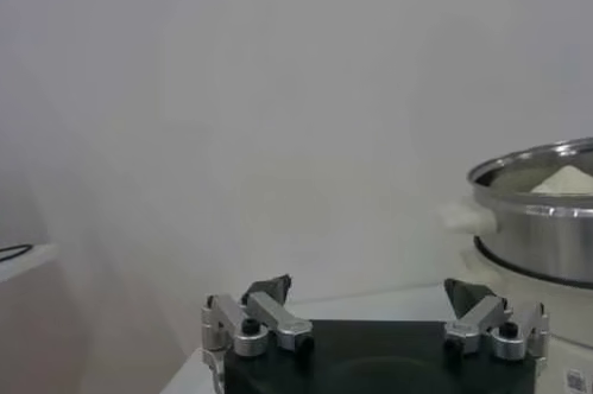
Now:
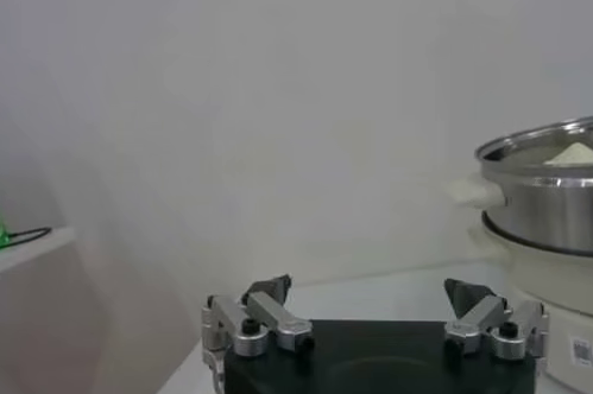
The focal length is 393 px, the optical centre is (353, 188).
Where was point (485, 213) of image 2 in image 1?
[478, 238]
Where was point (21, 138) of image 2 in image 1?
[4, 151]
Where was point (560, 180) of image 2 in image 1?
[552, 210]
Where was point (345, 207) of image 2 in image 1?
[336, 224]
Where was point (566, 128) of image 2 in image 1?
[558, 150]
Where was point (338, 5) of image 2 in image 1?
[330, 22]
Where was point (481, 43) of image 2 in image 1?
[473, 62]
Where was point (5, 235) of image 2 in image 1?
out of view
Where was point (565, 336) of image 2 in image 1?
[558, 365]
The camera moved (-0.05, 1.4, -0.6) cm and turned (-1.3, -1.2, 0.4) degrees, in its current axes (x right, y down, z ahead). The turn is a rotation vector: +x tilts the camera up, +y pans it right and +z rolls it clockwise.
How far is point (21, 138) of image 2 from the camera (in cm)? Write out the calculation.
Match in image 1: (4, 151)
Lens distortion: small
Without the rotation = (4, 151) rotated by (1.3, 1.2, -0.4) degrees = (17, 145)
Shift in y = 145 − 138 = 7 px, too small to triangulate
Depth ≈ 72.4 cm
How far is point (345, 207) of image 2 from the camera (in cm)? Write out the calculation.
Match in image 1: (336, 224)
Lens distortion: small
Without the rotation = (336, 224) rotated by (1.3, 1.2, -0.4) degrees = (344, 215)
Shift in y = 215 − 207 = 8 px, too small to triangulate
Depth ≈ 68.0 cm
